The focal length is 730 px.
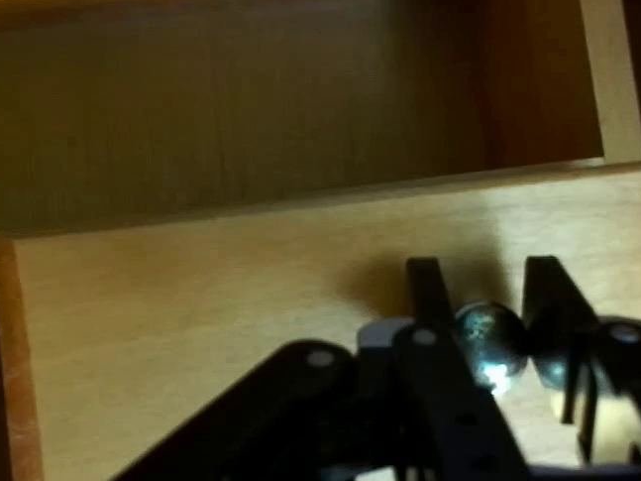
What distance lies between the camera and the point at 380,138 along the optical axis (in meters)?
0.418

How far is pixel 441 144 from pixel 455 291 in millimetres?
249

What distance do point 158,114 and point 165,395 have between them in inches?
10.54

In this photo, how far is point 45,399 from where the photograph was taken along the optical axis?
0.559 ft

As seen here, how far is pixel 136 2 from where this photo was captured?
1.297 ft

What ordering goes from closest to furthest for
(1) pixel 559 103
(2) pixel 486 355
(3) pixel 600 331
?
(3) pixel 600 331 < (2) pixel 486 355 < (1) pixel 559 103

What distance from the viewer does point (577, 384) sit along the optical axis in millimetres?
136

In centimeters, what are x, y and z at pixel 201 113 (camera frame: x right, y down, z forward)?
(-6.7, -7.2, 41.4)

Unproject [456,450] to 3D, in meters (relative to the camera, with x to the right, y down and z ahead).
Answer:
(0.017, 0.026, 0.090)

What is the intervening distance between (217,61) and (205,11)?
1.16 inches

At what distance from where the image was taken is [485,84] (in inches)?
15.87

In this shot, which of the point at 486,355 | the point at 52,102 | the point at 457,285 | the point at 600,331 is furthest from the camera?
the point at 52,102

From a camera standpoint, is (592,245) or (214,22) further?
(214,22)

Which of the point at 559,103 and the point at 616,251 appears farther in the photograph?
the point at 559,103

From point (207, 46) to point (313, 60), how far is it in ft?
0.201

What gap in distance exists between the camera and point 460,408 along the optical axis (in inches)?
3.91

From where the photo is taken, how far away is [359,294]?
181 millimetres

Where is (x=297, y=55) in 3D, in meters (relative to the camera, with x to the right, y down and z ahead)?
(-0.013, -0.109, 0.423)

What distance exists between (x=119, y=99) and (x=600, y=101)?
26.2 centimetres

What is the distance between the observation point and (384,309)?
18.2cm

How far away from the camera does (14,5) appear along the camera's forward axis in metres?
0.381

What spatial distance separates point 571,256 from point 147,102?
291mm

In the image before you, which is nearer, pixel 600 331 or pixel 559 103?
pixel 600 331
